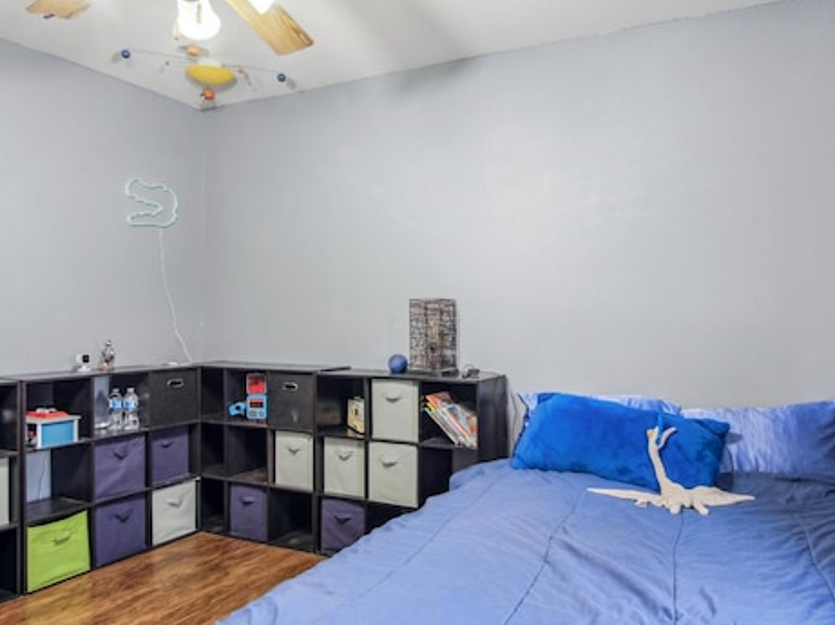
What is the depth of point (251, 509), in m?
3.217
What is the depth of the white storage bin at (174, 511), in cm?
319.9
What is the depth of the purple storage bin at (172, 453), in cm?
320.3
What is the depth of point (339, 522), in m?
3.018
